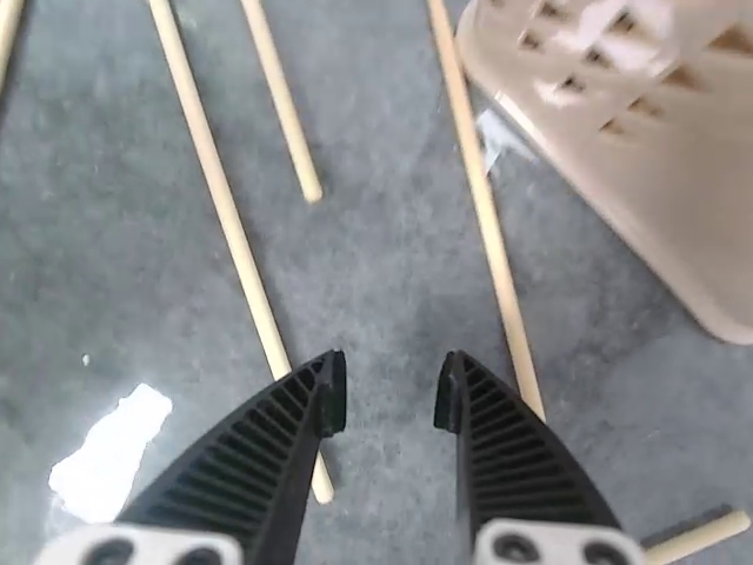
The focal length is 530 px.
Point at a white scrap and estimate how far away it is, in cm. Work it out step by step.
Location: (112, 454)
Edge pixels: (66, 510), (171, 402)
Apparent size = sqrt((171 - 66)**2 + (510 - 402)**2) = 151 px
Physical size ~ 4.7 cm
Distance = focal length * physical size / apparent size = 530 * 4.7 / 151 = 16.5 cm
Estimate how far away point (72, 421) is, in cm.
16.9
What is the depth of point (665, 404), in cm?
17.5
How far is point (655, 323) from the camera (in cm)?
17.6
